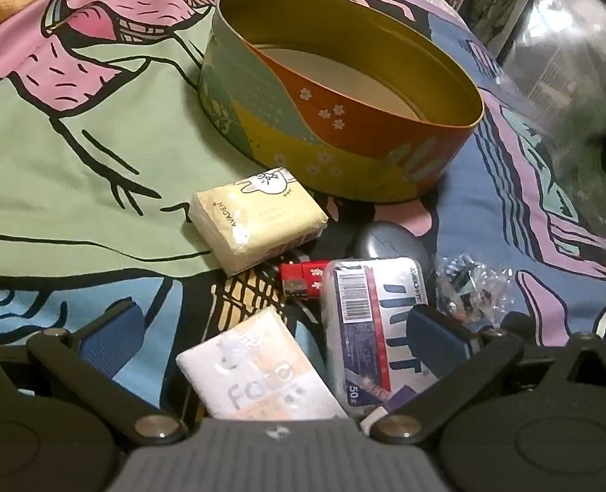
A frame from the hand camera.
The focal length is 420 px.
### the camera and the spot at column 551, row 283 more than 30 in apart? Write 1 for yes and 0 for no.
0

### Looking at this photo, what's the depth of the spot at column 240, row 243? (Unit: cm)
23.6

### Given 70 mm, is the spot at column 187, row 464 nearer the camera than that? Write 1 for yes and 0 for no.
1

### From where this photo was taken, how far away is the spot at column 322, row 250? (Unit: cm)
28.8

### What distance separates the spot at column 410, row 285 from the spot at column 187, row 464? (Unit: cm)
18.6

